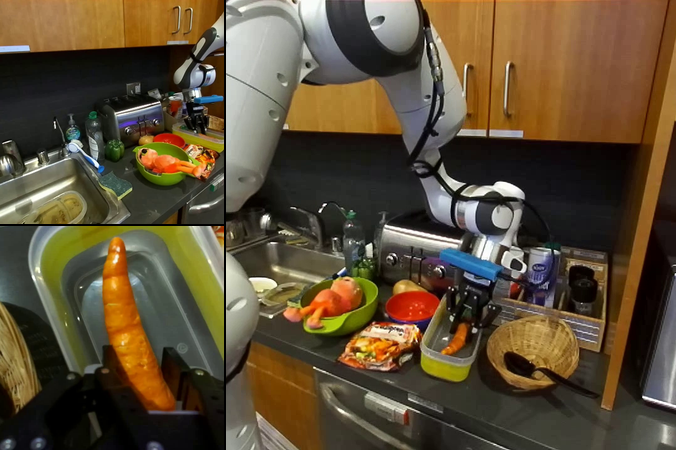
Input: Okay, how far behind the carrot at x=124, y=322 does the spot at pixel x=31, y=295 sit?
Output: Estimated 0.040 meters.
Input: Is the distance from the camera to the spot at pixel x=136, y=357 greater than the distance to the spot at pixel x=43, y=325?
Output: no
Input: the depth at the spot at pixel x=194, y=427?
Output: The camera is 0.090 meters from the spot at pixel x=194, y=427.
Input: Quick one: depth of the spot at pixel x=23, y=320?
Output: 0.203 meters, roughly.
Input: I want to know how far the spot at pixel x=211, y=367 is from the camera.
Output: I'd say 0.212 meters.
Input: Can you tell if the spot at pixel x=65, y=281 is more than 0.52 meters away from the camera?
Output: no
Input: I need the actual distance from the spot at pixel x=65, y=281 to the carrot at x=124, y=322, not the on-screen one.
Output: 0.076 meters or so.
